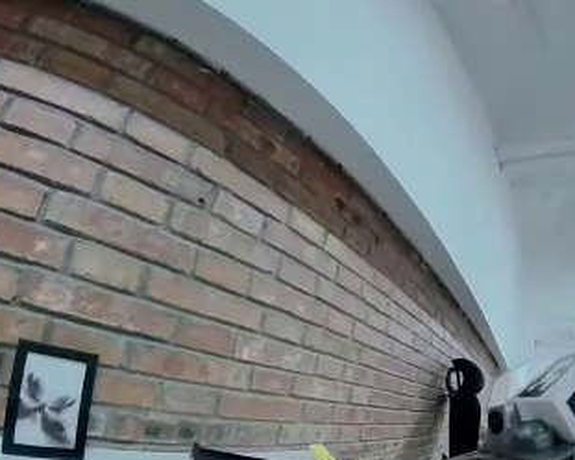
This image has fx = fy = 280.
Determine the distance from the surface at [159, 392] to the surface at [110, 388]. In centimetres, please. 8.2
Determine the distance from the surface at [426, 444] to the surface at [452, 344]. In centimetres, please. 52.6
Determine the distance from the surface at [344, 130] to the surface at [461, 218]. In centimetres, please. 72.3
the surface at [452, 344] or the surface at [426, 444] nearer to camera surface at [426, 444]
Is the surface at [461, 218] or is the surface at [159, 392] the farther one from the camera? surface at [461, 218]
